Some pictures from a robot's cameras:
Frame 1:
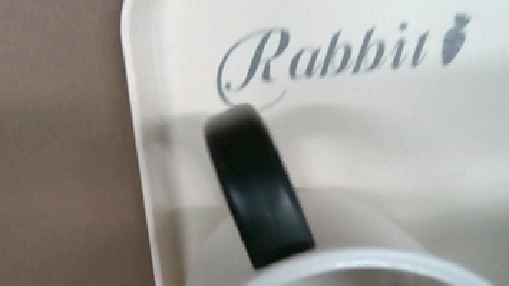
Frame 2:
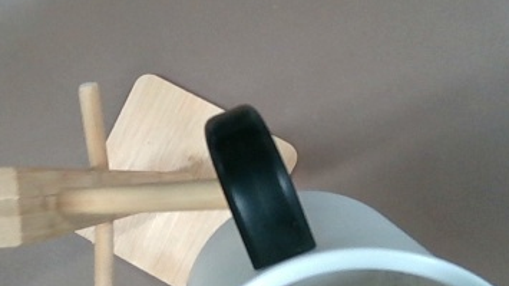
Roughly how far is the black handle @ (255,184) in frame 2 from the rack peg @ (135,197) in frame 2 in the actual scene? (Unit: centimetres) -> 8.4 centimeters
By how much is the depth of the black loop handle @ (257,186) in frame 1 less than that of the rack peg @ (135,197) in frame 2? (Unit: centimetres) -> 7.5 centimeters
